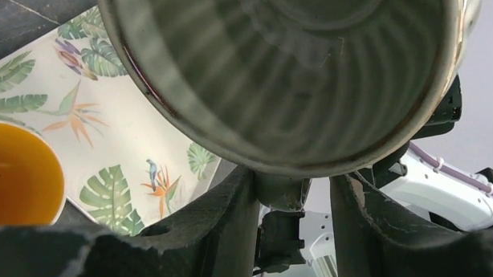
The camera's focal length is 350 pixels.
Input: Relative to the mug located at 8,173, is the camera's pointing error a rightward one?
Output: yes
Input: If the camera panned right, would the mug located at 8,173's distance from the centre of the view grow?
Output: yes
